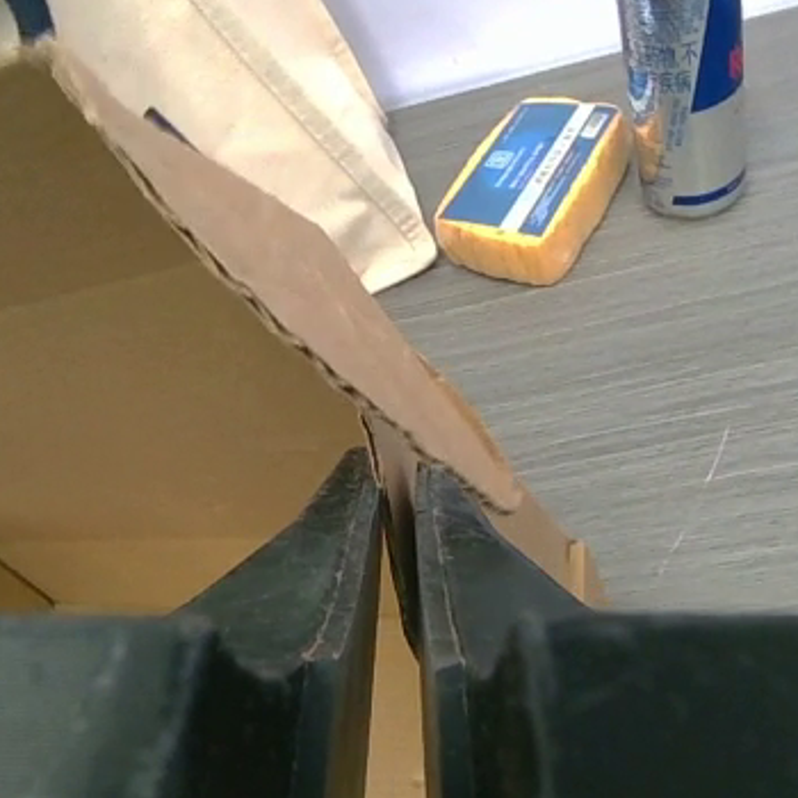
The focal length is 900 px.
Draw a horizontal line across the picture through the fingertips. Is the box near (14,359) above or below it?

above

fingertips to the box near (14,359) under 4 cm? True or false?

false

